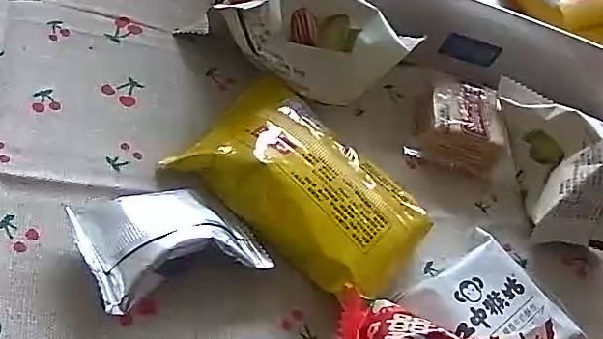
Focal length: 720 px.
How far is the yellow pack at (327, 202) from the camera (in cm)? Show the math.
Actual size ≈ 8.0 cm
Edges: (211, 126), (411, 258)
Size in the image = √((411 − 211)² + (258 − 126)²) = 240 px
Distance from the camera = focal length × actual size ÷ size in the image = 720 × 8.0 ÷ 240 = 24.0 cm
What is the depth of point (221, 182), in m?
0.231
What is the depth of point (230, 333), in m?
0.212
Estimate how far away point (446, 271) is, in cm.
24.2
